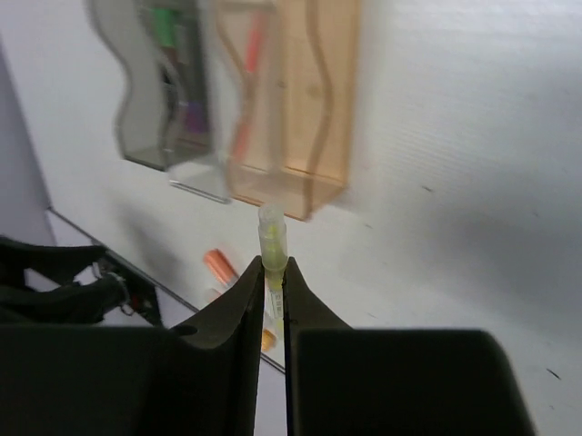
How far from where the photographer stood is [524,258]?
24.1cm

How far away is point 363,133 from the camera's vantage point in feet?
0.91

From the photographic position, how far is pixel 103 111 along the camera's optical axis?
0.49 meters

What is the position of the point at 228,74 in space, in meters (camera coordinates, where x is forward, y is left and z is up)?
(0.333, 0.059, 0.140)

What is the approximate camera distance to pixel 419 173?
0.26 metres

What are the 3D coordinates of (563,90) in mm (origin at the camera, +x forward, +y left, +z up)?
(196, -151, 74)

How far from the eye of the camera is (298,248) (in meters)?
0.37

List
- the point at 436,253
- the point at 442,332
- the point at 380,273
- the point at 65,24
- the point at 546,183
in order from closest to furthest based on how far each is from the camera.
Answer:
the point at 442,332 < the point at 546,183 < the point at 436,253 < the point at 380,273 < the point at 65,24

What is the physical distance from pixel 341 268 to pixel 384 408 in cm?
31.7

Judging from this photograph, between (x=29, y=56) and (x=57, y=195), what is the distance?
0.912 feet

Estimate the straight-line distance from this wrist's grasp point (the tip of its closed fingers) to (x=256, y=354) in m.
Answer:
0.04

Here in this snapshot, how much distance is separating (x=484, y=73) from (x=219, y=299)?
0.696 ft

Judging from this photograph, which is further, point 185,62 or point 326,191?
point 185,62

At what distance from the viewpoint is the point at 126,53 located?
0.35 m

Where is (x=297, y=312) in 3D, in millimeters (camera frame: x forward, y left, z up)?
(89, -2, -22)

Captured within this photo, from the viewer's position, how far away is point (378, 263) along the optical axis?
31.5 centimetres

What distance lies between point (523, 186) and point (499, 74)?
0.233ft

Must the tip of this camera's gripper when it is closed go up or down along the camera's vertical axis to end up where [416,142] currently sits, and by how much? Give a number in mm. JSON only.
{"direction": "up", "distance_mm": 75}

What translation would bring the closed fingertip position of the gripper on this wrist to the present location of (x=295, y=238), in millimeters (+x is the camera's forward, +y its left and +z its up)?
(216, -10, 1)

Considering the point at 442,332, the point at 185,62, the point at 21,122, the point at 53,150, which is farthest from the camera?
the point at 21,122

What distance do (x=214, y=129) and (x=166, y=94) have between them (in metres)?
0.07

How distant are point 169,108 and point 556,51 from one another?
0.34 meters

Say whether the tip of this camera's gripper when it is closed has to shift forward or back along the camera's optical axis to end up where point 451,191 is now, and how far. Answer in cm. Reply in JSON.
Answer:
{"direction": "forward", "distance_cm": 10.4}

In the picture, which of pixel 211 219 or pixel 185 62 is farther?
pixel 211 219

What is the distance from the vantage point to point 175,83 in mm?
357

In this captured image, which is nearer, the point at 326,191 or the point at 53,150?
the point at 326,191

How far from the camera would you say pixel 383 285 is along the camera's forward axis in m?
0.32
